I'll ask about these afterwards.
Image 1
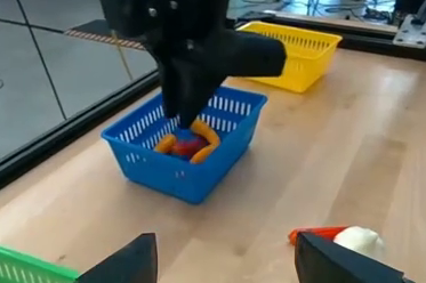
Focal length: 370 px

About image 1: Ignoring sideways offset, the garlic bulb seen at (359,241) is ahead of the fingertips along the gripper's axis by 153 millimetres.
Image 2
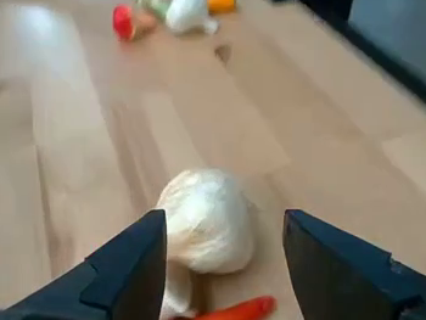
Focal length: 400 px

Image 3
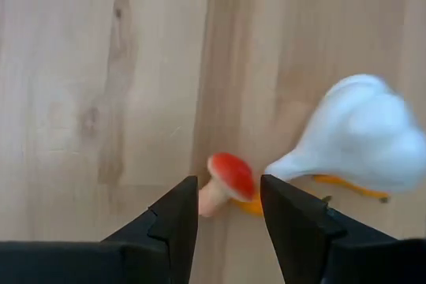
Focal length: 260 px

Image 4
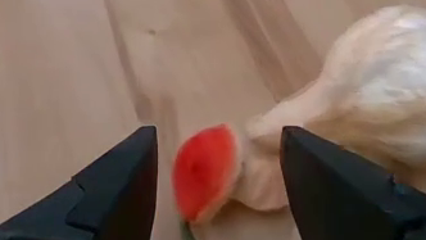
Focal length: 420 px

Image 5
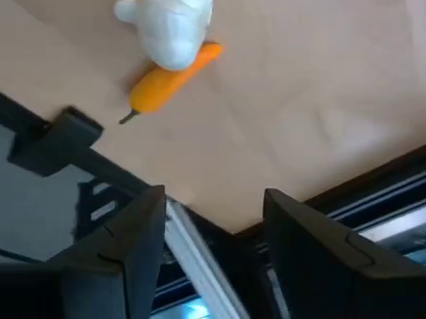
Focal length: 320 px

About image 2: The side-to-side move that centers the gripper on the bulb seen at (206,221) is 4 millimetres left.
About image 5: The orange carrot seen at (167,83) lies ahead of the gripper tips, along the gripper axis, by 59 millimetres.
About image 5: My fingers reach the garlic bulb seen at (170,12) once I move 17 millimetres left, 60 millimetres up and 30 millimetres forward.
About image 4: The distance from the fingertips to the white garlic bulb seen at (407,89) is 49 millimetres.
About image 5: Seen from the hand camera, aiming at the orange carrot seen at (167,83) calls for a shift up.
